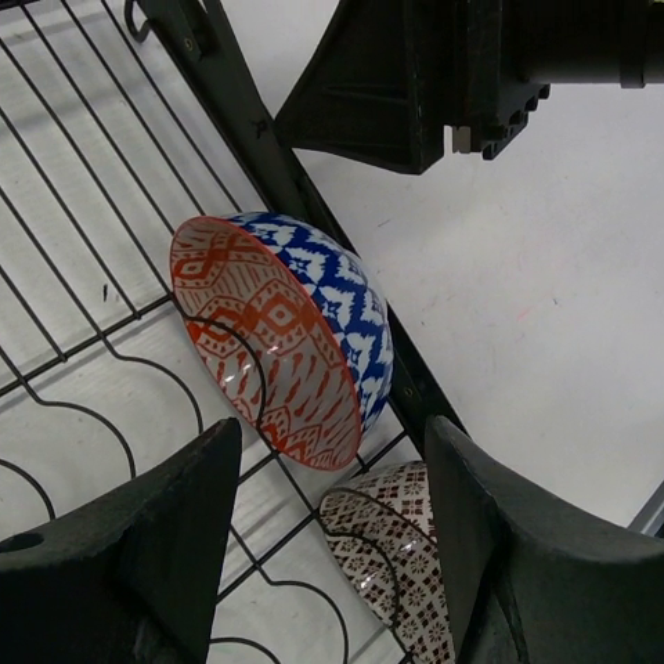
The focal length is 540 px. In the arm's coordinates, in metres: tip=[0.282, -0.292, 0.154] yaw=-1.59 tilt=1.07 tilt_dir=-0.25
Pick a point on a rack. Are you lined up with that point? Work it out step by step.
Rack: at (68, 145)
Going straight down, the gripper lands at: (236, 429)
Offset right in the picture ≈ -0.089 m
Offset up in the picture ≈ 0.136 m
Picture right, in the arm's axes = (cos(yaw), sin(yaw)) = (cos(-1.59), sin(-1.59)) = (-0.019, -1.000)
Picture up, in the arm's axes = (-sin(yaw), cos(yaw)) = (1.000, -0.019)
Move = offset right × picture right + offset up × picture up = -0.089 × (-0.019, -1.000) + 0.136 × (1.000, -0.019) = (0.138, 0.086) m
New position = tip + move = (0.282, -0.292) + (0.138, 0.086) = (0.420, -0.206) m
Length of the move = √(0.138² + 0.086²) = 0.163 m
Lined up (within 0.02 m)? 0.163 ≥ 0.02, so no
